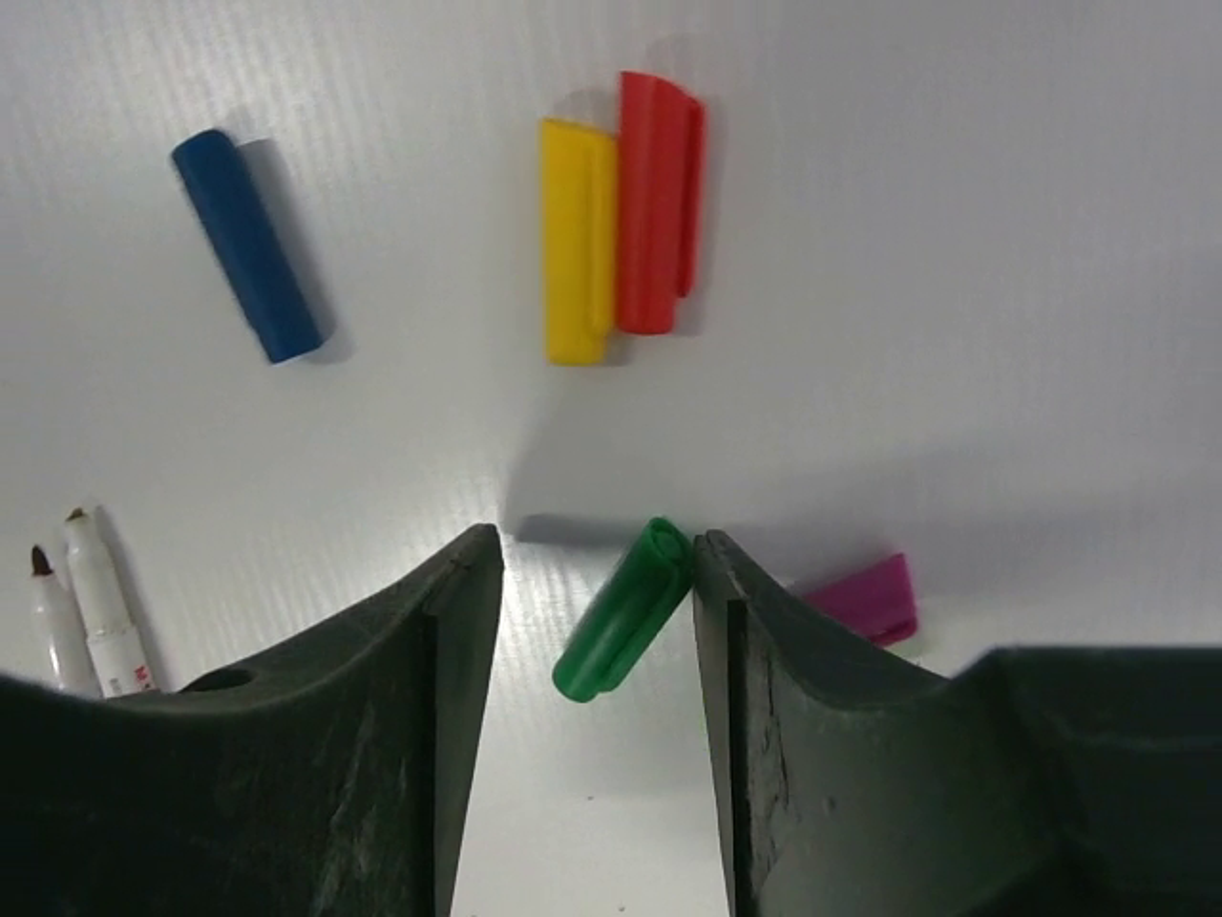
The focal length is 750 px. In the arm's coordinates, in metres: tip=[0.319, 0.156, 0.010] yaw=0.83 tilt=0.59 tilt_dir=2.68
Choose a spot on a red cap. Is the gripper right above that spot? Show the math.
Red cap: pixel (659, 115)
Going straight down, the gripper lands at: (613, 531)
Offset right in the image ≈ 0.010 m
Offset up in the image ≈ 0.077 m
Image right, in the arm's axes = (cos(yaw), sin(yaw)) = (cos(0.83), sin(0.83)) = (0.675, 0.738)
Image up, in the arm's axes = (-sin(yaw), cos(yaw)) = (-0.738, 0.675)
Move = offset right · image right + offset up · image up = 0.010 · (0.675, 0.738) + 0.077 · (-0.738, 0.675) = (-0.050, 0.059) m
Target = tip + move = (0.319, 0.156) + (-0.050, 0.059) = (0.269, 0.215) m
Distance to move = √((-0.050)² + 0.059²) = 0.077 m
Lined up (within 0.02 m)? 0.077 ≥ 0.02, so no
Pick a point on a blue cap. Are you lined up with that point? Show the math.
Blue cap: pixel (218, 182)
Going straight down, the gripper lands at: (613, 531)
Offset right in the image ≈ -0.071 m
Offset up in the image ≈ 0.067 m
Image right, in the arm's axes = (cos(yaw), sin(yaw)) = (cos(0.83), sin(0.83)) = (0.675, 0.738)
Image up, in the arm's axes = (-sin(yaw), cos(yaw)) = (-0.738, 0.675)
Move = offset right · image right + offset up · image up = -0.071 · (0.675, 0.738) + 0.067 · (-0.738, 0.675) = (-0.097, -0.007) m
Target = tip + move = (0.319, 0.156) + (-0.097, -0.007) = (0.222, 0.149) m
Distance to move = √((-0.097)² + (-0.007)²) = 0.097 m
Lined up (within 0.02 m)? 0.097 ≥ 0.02, so no
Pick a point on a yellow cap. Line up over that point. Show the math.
Yellow cap: pixel (575, 153)
Going straight down, the gripper lands at: (613, 531)
Offset right in the image ≈ -0.004 m
Offset up in the image ≈ 0.071 m
Image right, in the arm's axes = (cos(yaw), sin(yaw)) = (cos(0.83), sin(0.83)) = (0.675, 0.738)
Image up, in the arm's axes = (-sin(yaw), cos(yaw)) = (-0.738, 0.675)
Move = offset right · image right + offset up · image up = -0.004 · (0.675, 0.738) + 0.071 · (-0.738, 0.675) = (-0.055, 0.045) m
Target = tip + move = (0.319, 0.156) + (-0.055, 0.045) = (0.264, 0.201) m
Distance to move = √((-0.055)² + 0.045²) = 0.071 m
Lined up before the move (within 0.02 m)? 0.071 ≥ 0.02, so no
